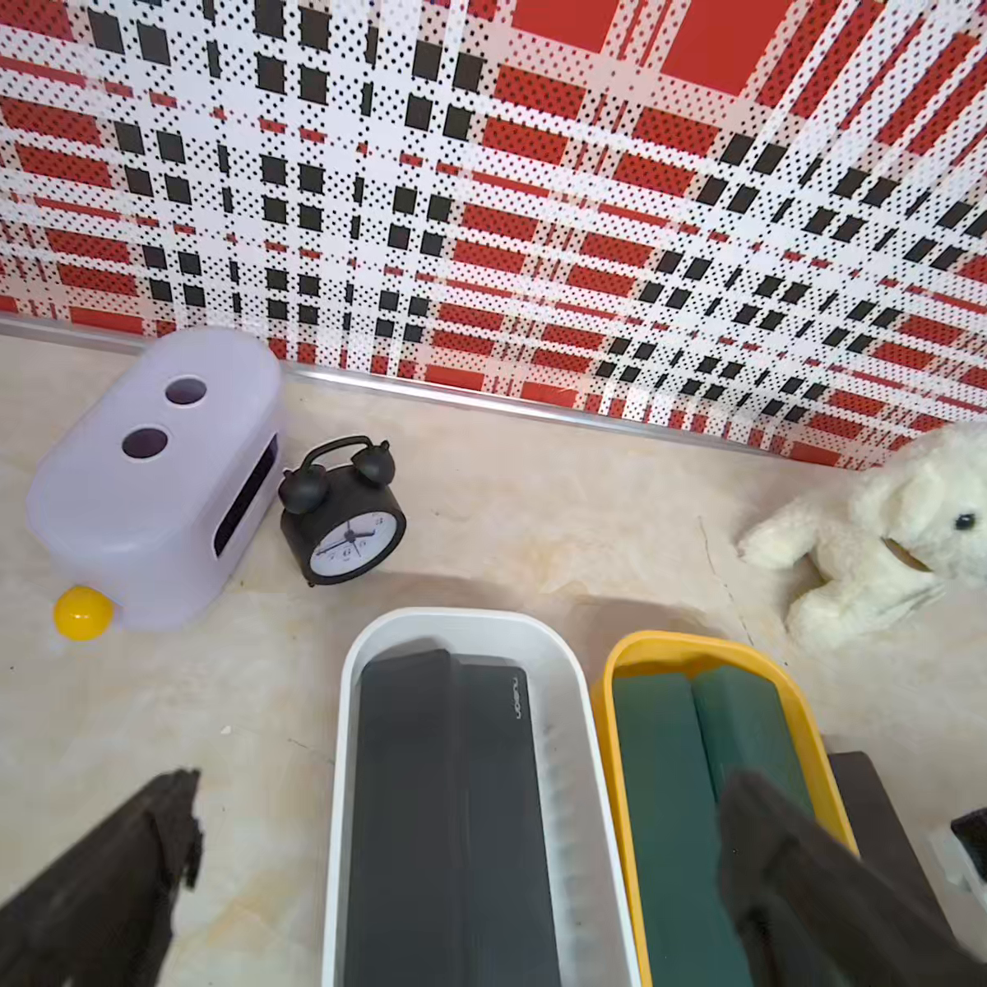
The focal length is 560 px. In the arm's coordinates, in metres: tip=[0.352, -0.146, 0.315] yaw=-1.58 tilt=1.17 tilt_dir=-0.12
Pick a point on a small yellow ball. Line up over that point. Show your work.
Small yellow ball: at (85, 611)
Where the gripper would land: (334, 913)
Error right in the image ≈ -0.162 m
Error up in the image ≈ 0.132 m
Image right, in the arm's axes = (cos(yaw), sin(yaw)) = (cos(-1.58), sin(-1.58)) = (-0.009, -1.000)
Image up, in the arm's axes = (-sin(yaw), cos(yaw)) = (1.000, -0.009)
Move = error right · image right + error up · image up = -0.162 · (-0.009, -1.000) + 0.132 · (1.000, -0.009) = (0.133, 0.161) m
Goal = tip + move = (0.352, -0.146) + (0.133, 0.161) = (0.485, 0.015) m
Length of the move = √(0.133² + 0.161²) = 0.209 m
Lined up already (within 0.02 m)? 0.209 ≥ 0.02, so no
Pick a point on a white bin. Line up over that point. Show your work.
White bin: at (595, 943)
Where the gripper would land: (334, 913)
Error right in the image ≈ 0.153 m
Error up in the image ≈ -0.011 m
Image right, in the arm's axes = (cos(yaw), sin(yaw)) = (cos(-1.58), sin(-1.58)) = (-0.009, -1.000)
Image up, in the arm's axes = (-sin(yaw), cos(yaw)) = (1.000, -0.009)
Move = error right · image right + error up · image up = 0.153 · (-0.009, -1.000) + (-0.011) · (1.000, -0.009) = (-0.012, -0.153) m
Goal = tip + move = (0.352, -0.146) + (-0.012, -0.153) = (0.340, -0.299) m
Length of the move = √((-0.012)² + (-0.153)²) = 0.153 m
Lined up already (within 0.02 m)? 0.153 ≥ 0.02, so no
